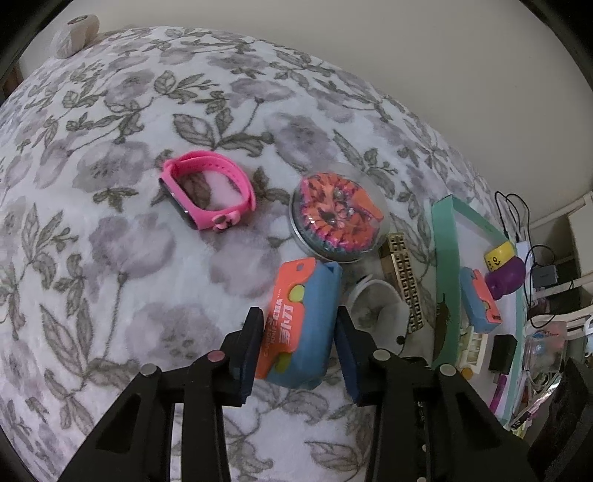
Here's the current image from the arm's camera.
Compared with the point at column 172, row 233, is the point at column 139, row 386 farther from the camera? no
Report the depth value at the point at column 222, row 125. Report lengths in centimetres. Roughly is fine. 16 cm
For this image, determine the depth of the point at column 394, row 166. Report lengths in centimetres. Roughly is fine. 21 cm
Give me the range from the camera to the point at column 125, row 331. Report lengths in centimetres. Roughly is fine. 10 cm
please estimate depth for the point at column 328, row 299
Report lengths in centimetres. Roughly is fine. 11 cm
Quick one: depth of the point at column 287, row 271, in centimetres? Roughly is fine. 13 cm
